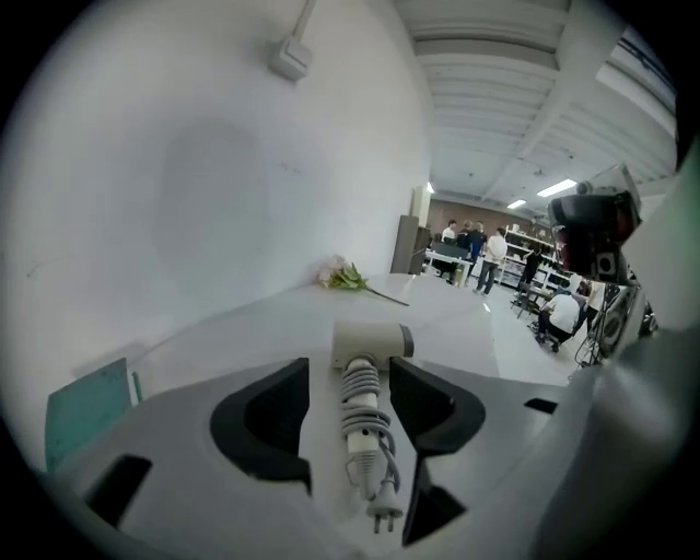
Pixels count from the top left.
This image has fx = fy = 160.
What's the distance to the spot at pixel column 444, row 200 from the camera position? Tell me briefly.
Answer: In camera coordinates, the spot at pixel column 444, row 200 has a depth of 513.7 centimeters.
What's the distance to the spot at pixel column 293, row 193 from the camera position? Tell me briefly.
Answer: In camera coordinates, the spot at pixel column 293, row 193 has a depth of 37.8 centimeters.
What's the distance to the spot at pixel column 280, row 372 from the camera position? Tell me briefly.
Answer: In camera coordinates, the spot at pixel column 280, row 372 has a depth of 7.0 centimeters.
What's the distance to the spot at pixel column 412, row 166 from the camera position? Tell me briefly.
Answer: In camera coordinates, the spot at pixel column 412, row 166 has a depth of 113.2 centimeters.
